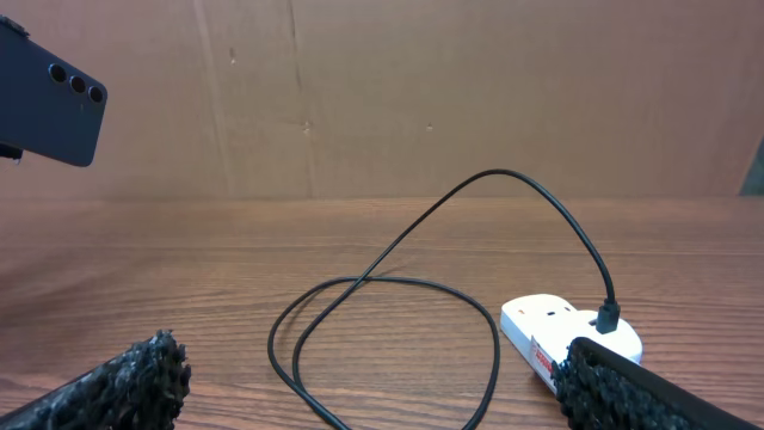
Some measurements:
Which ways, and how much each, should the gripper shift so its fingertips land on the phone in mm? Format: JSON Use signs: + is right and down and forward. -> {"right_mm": -248, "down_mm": -29, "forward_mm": 227}
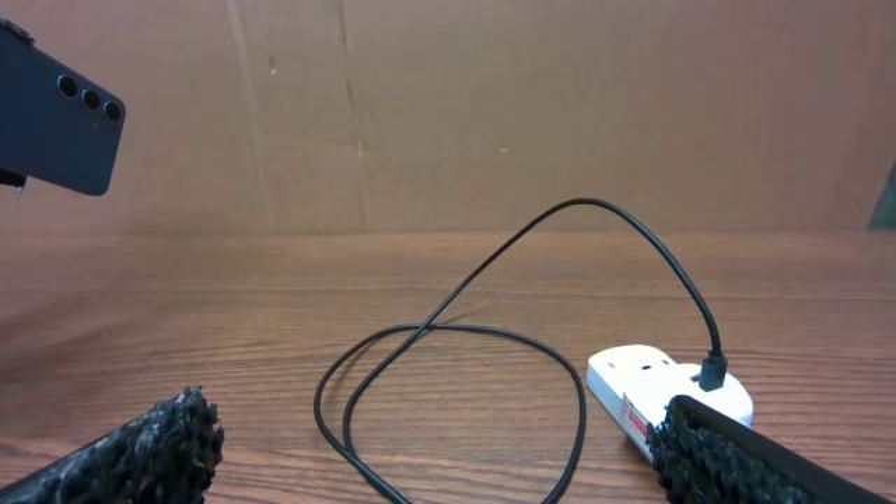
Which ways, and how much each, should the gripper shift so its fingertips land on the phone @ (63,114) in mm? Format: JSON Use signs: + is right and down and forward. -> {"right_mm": -250, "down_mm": -30, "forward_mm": 230}
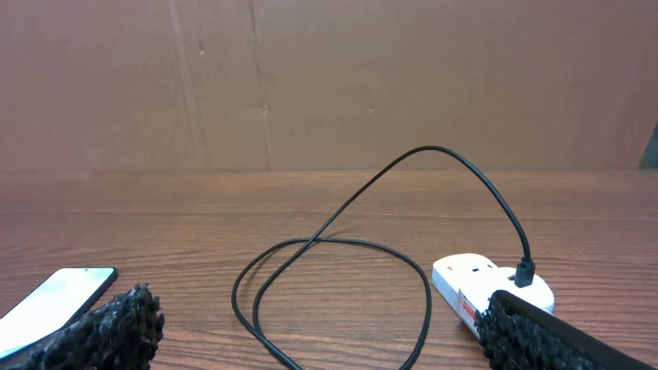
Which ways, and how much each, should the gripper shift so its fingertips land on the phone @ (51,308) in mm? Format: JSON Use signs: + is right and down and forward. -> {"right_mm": -279, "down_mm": 184, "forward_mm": 179}
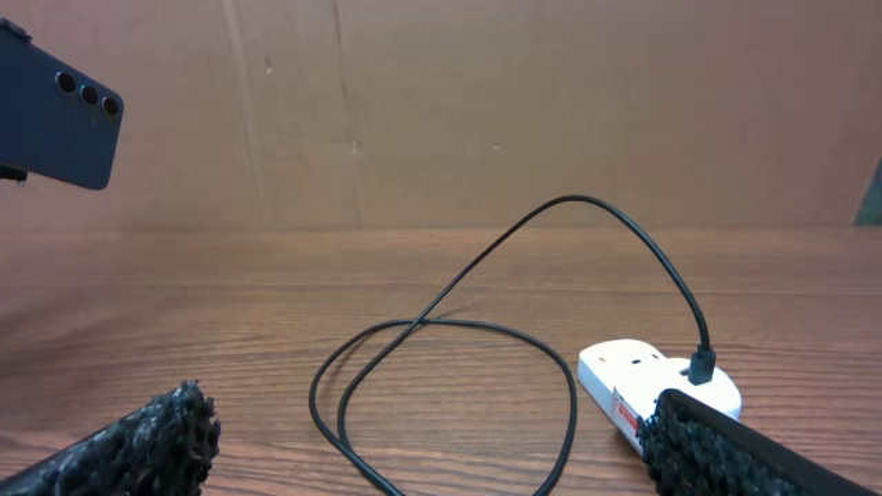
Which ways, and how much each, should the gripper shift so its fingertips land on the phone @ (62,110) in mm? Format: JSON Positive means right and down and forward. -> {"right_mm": -247, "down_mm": -31, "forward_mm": 228}
